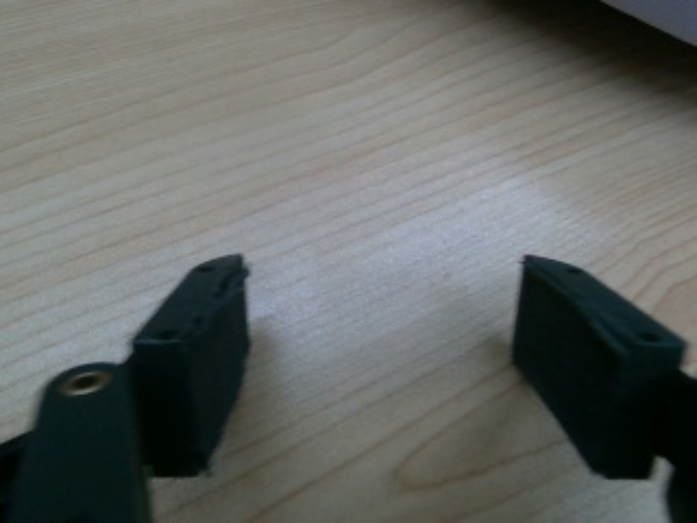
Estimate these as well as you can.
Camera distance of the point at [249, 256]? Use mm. 121 millimeters
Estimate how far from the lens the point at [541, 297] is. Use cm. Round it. 8 centimeters
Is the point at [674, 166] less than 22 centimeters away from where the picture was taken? yes
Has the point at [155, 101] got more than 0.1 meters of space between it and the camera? yes
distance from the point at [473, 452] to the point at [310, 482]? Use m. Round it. 0.03 meters
